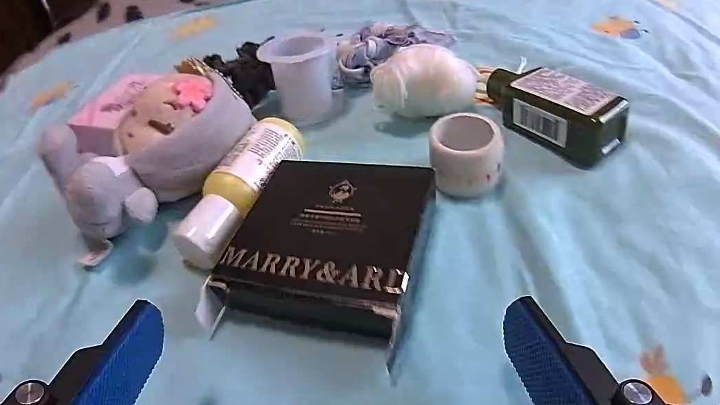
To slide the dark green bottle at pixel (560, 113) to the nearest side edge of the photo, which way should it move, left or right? Right
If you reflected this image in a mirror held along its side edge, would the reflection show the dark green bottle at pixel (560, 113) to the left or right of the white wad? Left
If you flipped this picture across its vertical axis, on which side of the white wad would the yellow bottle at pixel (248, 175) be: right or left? Right
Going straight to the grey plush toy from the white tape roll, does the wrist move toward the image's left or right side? Left
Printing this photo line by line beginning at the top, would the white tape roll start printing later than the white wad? Yes
